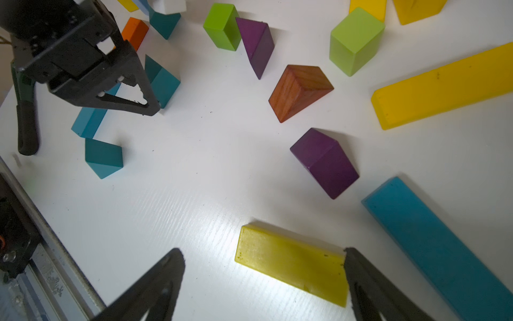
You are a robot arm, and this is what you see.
Which way should you move, and how far in each direction, so you point directly at the orange bar at (136,29)?
Answer: left 18.8 centimetres / up 12.7 centimetres
How far sideways must you move the gripper to be aligned with the yellow bar at (401,97)?
Answer: right 10.8 centimetres
How far is it from the fingertips to the green cube at (357,35)?
Answer: 17.0 centimetres
How far must I push the gripper forward so the fingertips line up with the orange bar at (136,29)?
Answer: 25.3 centimetres
How far does the hand have to reach forward to get level with the yellow bar at (401,97)?
Answer: 8.2 centimetres
